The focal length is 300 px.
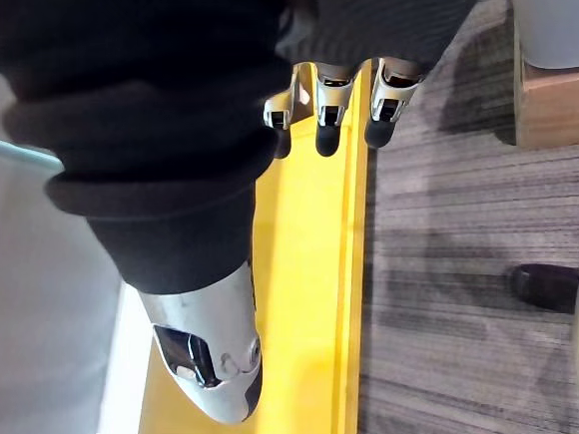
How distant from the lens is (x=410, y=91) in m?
0.144

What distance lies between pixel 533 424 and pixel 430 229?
0.341 metres

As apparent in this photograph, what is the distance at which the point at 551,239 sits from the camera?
0.503 meters

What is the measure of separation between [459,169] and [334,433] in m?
0.509

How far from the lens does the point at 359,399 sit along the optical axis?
0.606 metres

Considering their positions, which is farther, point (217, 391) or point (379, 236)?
point (379, 236)

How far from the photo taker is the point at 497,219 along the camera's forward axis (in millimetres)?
549

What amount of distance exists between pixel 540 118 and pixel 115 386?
1.101 meters

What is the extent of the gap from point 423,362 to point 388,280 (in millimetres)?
158

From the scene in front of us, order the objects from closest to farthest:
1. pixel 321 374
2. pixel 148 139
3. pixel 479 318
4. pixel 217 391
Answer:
pixel 148 139, pixel 217 391, pixel 321 374, pixel 479 318

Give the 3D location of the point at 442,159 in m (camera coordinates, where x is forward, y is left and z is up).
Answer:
(0.621, -0.310, 0.117)

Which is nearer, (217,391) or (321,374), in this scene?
(217,391)

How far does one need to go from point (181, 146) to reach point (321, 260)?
44.7cm

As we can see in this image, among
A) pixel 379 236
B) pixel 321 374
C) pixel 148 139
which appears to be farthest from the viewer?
pixel 379 236

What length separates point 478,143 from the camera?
59.1 centimetres

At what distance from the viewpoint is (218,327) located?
0.062m

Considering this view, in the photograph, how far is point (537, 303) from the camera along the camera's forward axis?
0.487 meters

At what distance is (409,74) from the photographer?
0.408 ft

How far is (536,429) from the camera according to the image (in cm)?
46.1

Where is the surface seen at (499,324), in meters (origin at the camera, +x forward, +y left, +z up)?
(0.515, -0.354, -0.182)

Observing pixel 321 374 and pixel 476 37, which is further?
pixel 476 37

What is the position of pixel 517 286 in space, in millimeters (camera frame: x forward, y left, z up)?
(502, -373, -114)

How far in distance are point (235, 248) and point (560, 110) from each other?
1.745ft
